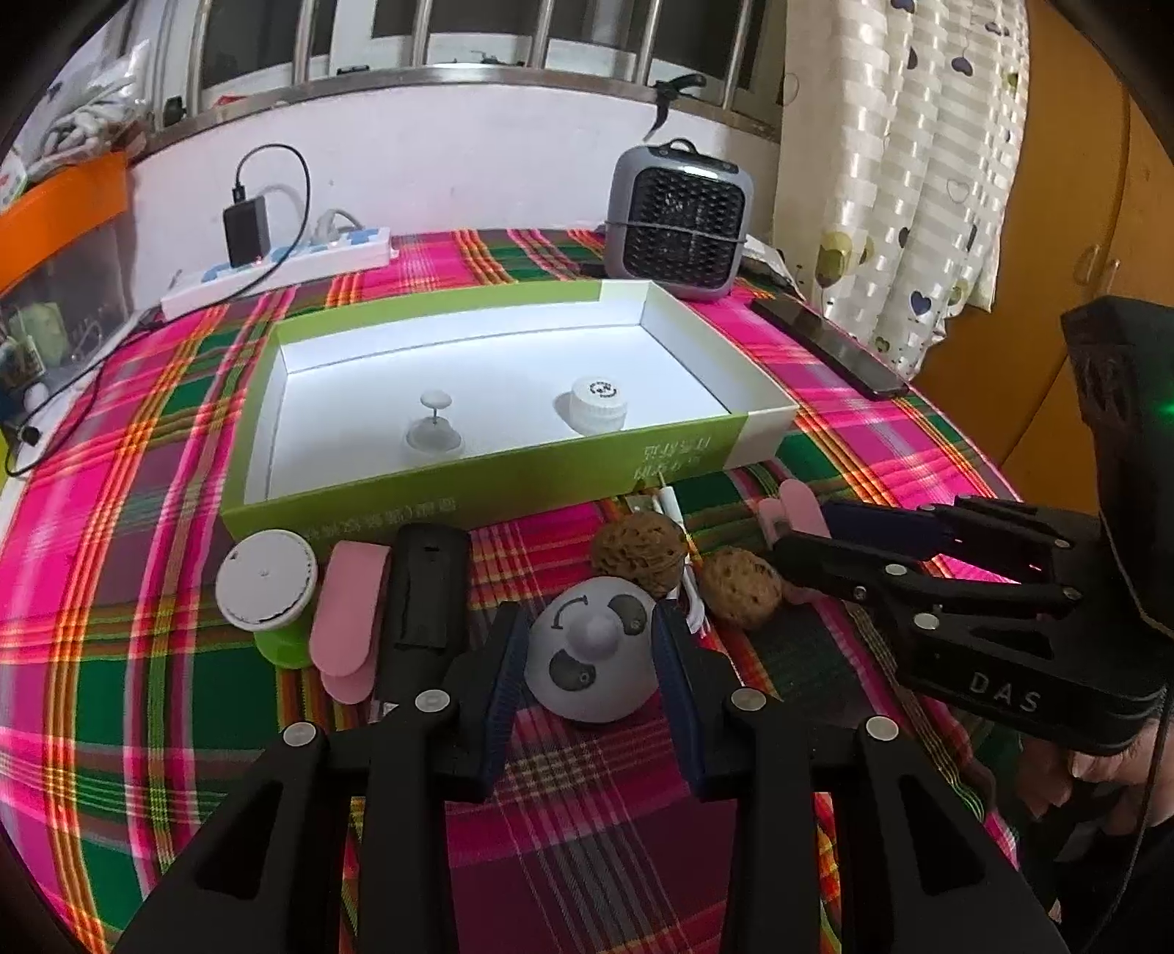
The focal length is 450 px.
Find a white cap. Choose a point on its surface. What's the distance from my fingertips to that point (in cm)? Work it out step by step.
Where the fingertips would meet: at (585, 616), depth ~ 13.1 cm
White cap: at (599, 404), depth ~ 19.8 cm
Forward = object depth - fingertip depth = 19.8 - 13.1 = 6.7 cm
Right of the fingertips ~ 0.6 cm
Down from the fingertips ~ -7.6 cm
Distance = sqrt(forward**2 + right**2 + down**2) = sqrt(6.7**2 + 0.6**2 + (-7.6)**2) = 10.1 cm
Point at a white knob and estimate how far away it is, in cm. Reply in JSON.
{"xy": [436, 426], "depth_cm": 17.3}
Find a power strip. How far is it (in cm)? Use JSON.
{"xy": [279, 264], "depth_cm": 30.9}
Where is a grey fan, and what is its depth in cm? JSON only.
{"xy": [679, 220], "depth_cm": 31.0}
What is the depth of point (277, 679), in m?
0.11
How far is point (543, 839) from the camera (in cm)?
9.7
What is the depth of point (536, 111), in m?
0.39
